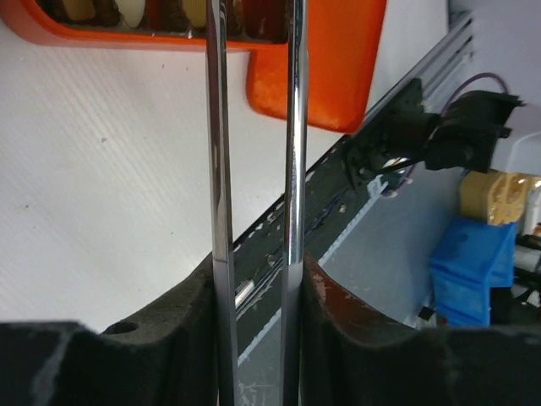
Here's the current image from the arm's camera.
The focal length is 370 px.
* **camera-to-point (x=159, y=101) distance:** 10.7 inches
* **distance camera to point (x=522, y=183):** 33.6 inches
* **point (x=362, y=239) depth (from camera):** 21.2 inches
